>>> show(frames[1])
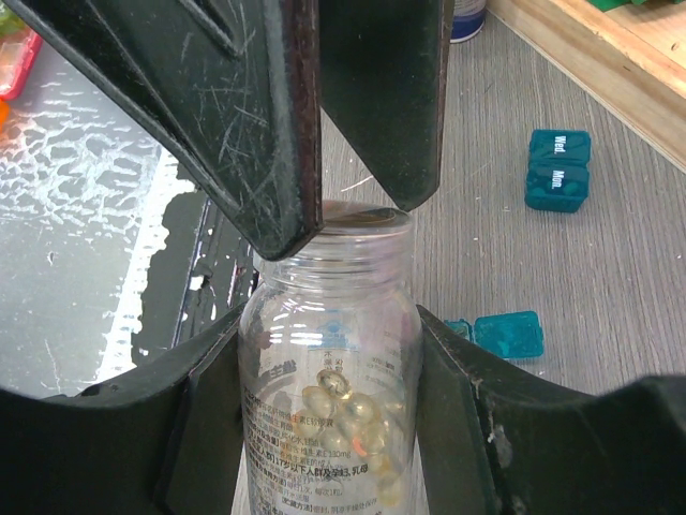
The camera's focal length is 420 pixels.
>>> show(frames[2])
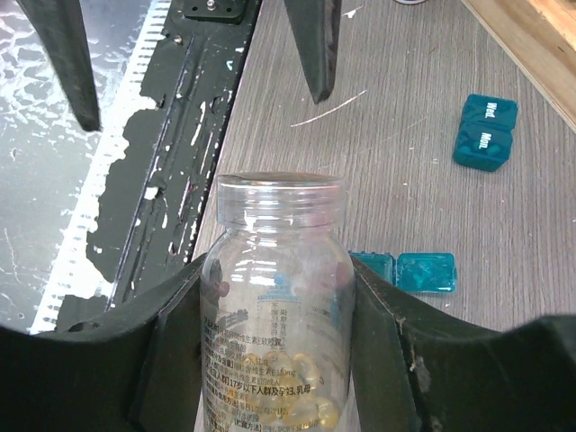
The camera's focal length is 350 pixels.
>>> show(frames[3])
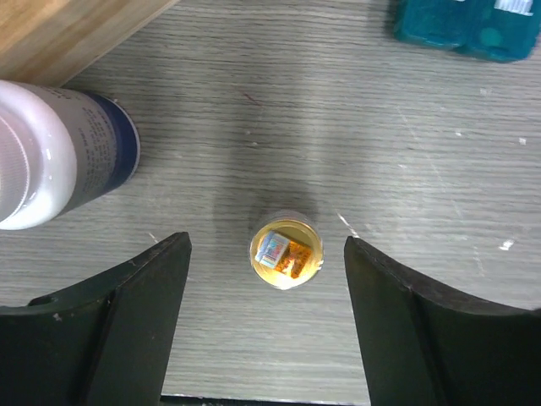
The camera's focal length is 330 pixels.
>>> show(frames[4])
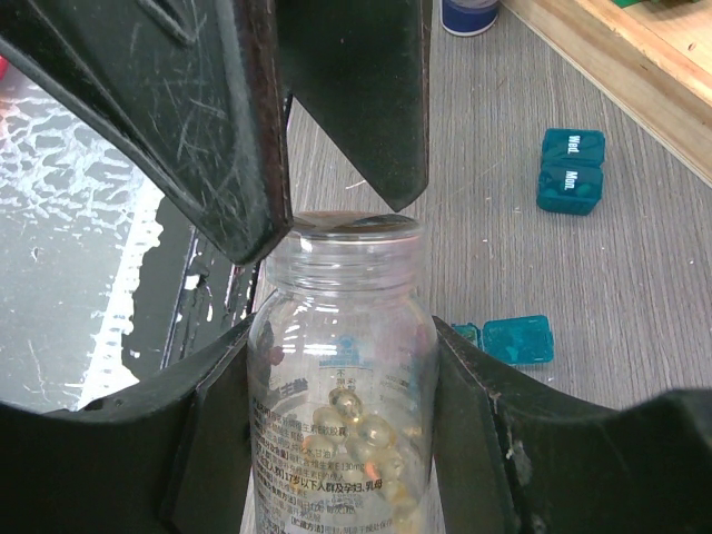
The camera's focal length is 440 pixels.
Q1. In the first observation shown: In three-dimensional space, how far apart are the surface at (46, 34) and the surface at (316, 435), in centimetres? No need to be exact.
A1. ~10 centimeters

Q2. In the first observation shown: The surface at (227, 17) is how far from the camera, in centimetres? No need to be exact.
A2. ~7 centimeters

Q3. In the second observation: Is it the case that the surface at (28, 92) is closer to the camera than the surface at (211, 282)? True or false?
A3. False

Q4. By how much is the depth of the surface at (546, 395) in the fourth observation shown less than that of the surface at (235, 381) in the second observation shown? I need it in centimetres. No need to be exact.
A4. 2 centimeters

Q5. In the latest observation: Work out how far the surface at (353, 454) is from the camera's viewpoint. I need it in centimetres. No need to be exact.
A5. ~10 centimeters

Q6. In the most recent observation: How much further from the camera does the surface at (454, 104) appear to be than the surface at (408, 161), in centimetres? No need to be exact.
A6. ~24 centimeters

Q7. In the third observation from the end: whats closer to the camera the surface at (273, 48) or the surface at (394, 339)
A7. The surface at (394, 339)

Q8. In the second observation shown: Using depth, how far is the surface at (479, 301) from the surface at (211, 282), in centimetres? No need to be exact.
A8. ~24 centimeters

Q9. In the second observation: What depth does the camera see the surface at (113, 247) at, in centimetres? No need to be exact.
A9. ~32 centimeters

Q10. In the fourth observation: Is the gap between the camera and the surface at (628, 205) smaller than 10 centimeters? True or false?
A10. False

